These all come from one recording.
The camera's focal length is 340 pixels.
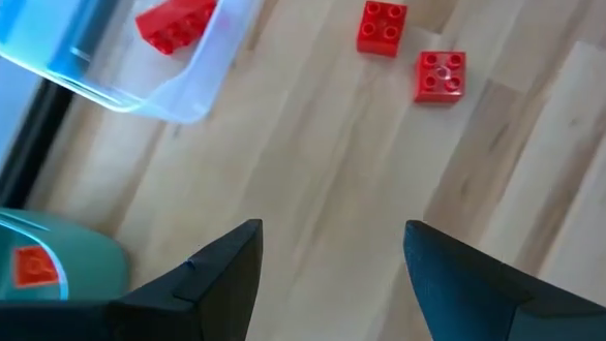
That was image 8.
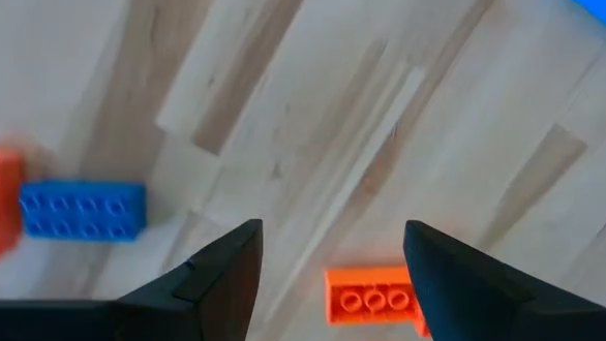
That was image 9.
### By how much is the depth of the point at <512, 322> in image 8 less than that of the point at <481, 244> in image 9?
0.189 m

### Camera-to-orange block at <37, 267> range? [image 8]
approx. 0.260 m

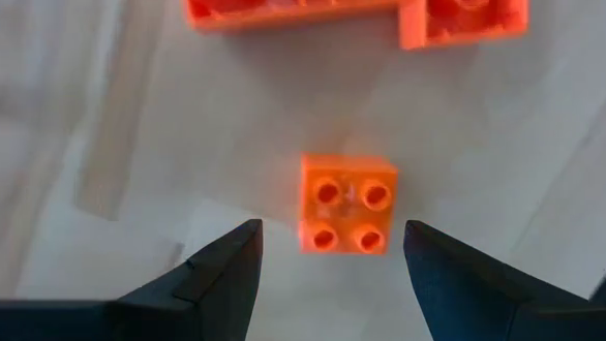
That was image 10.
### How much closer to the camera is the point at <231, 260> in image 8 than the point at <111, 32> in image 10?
0.044 m

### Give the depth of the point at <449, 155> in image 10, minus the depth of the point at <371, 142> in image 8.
-0.122 m

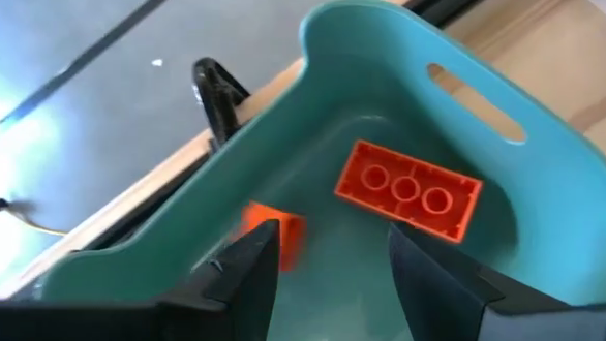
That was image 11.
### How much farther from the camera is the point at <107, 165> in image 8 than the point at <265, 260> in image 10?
0.150 m

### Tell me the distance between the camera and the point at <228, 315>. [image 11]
approx. 0.058 m

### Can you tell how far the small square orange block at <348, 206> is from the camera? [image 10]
approx. 0.120 m

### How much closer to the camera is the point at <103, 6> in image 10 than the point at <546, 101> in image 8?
0.128 m

